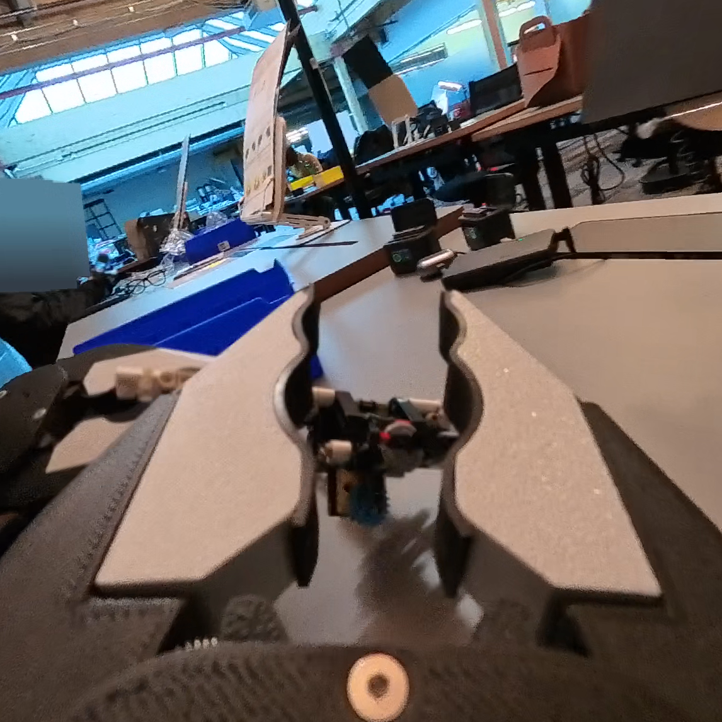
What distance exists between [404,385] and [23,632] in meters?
0.38

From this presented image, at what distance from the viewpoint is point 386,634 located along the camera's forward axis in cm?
23.2

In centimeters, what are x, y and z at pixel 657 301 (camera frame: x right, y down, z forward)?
(23.7, -4.8, 39.1)

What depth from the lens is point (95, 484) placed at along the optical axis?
79mm

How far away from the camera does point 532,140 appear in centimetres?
219.5

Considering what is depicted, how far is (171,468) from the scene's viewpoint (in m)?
0.08

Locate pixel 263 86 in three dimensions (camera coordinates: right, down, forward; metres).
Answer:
(-0.247, -0.708, 1.281)

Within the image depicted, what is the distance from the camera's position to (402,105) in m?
2.69

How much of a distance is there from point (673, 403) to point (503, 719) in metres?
0.29

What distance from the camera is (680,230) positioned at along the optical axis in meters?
0.49

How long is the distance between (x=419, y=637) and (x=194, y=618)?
187mm

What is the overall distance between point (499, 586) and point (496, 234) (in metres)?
0.66

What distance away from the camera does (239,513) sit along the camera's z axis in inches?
2.89

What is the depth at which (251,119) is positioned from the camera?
137.1 centimetres

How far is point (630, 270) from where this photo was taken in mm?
463

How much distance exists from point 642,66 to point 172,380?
1.228 feet

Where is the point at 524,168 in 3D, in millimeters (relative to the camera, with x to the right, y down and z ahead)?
(881, -1033, 2622)

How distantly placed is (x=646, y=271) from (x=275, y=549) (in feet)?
1.56
